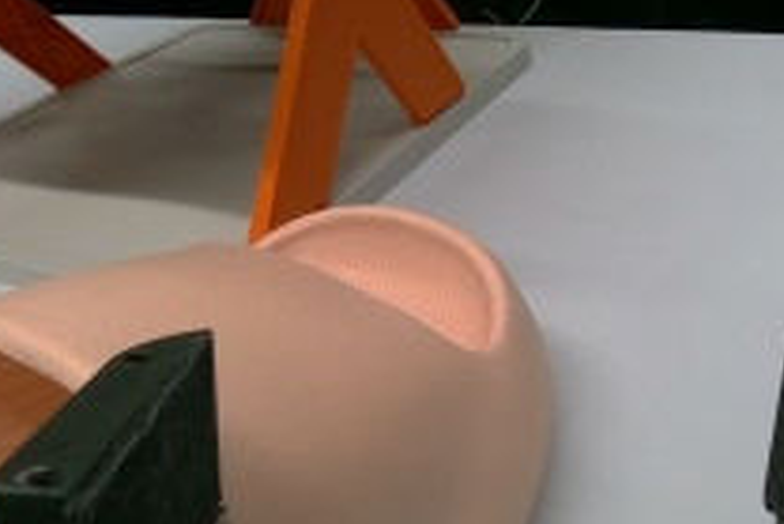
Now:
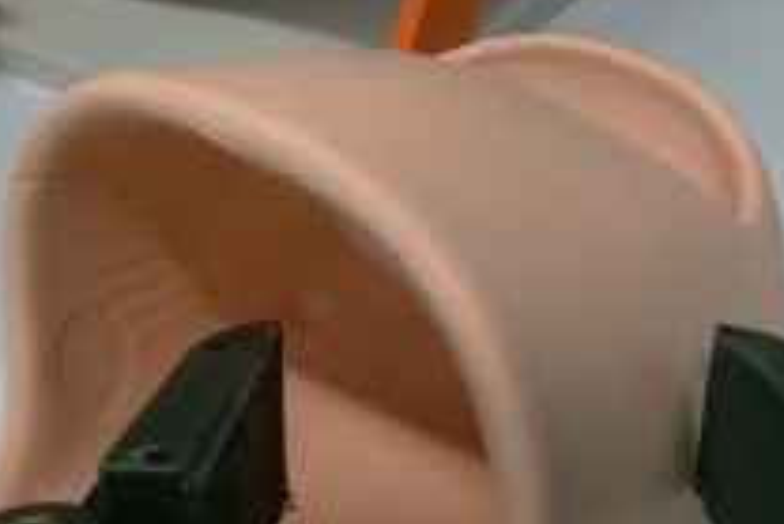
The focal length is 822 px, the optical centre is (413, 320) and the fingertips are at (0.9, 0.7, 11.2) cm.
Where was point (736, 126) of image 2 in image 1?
[497, 268]
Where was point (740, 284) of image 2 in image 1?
[467, 400]
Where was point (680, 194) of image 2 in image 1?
[414, 338]
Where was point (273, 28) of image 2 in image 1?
[165, 206]
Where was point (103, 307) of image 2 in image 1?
out of view
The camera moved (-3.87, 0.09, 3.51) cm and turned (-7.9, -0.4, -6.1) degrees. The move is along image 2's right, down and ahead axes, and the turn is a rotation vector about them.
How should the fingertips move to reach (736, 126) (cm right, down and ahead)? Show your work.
Match in image 1: (497, 268)
Lens distortion: small
With the camera's turn undone = (497, 268) rotated by (7.9, 0.4, 6.1) degrees = (516, 162)
Parallax in x = 516 - 736 = -220 px
Pixels from centre = 516 - 413 = 103 px
Depth = (focal length * move right - pixels from centre * move ahead) / parallax = (822 * (-3.87) - 103 * 3.51) / (-220) = (-3181.14 - 361.53) / (-220) = -3542.67 / (-220) = 16.1 cm
Right of the camera = (x - centre x) * depth / focal length = (736 - 413) * 16.1 / 822 = 6.3 cm
Down from the camera = (y - centre y) * depth / focal length = (126 - 320) * 16.1 / 822 = -3.8 cm
From the fingertips = (right, down, depth) - fingertips = (6.3, -3.8, 16.1) - (0.9, 0.7, 11.2) = (5.4, -4.5, 4.9) cm
If I closed now, would that point be between the fingertips? no
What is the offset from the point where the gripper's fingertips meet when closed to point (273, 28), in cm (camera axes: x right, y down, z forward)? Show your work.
Match in image 1: (165, 206)
Lens distortion: small
With the camera's turn undone = (165, 206) rotated by (7.9, 0.4, 6.1) degrees = (184, 61)
Parallax in x = 184 - 273 = -89 px
Pixels from centre = 184 - 413 = -229 px
Depth = (focal length * move right - pixels from centre * move ahead) / parallax = (822 * (-3.87) - (-229) * 3.51) / (-89) = (-3181.14 - (-803.79)) / (-89) = -2377.35 / (-89) = 26.7 cm
Right of the camera = (x - centre x) * depth / focal length = (273 - 413) * 26.7 / 822 = -4.5 cm
Down from the camera = (y - centre y) * depth / focal length = (28 - 320) * 26.7 / 822 = -9.5 cm
From the fingertips = (right, down, depth) - fingertips = (-4.5, -9.5, 26.7) - (0.9, 0.7, 11.2) = (-5.4, -10.2, 15.5) cm
If I closed now, would that point be between the fingertips? no
